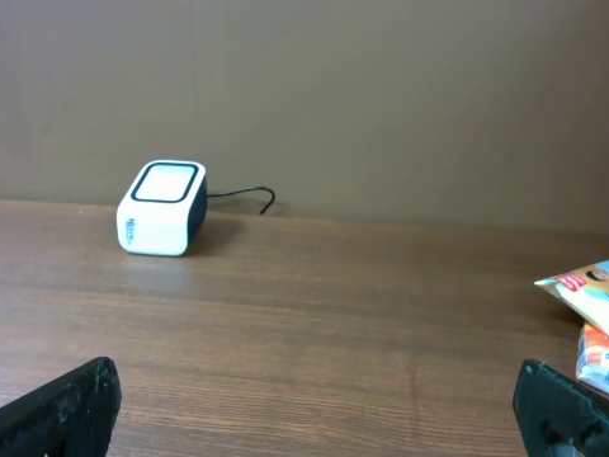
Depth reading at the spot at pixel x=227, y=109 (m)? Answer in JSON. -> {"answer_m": 0.594}
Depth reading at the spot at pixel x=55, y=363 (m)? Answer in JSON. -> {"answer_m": 0.352}
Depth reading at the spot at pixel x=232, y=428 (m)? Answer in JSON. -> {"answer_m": 0.298}
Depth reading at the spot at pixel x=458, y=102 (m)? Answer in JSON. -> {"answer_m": 0.559}
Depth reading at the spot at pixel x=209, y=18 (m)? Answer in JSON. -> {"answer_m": 0.544}
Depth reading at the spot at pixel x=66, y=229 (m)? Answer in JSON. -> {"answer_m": 0.583}
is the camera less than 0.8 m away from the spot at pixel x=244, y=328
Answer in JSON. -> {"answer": true}
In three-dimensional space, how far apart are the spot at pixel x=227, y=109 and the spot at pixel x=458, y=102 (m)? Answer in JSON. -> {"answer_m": 0.325}
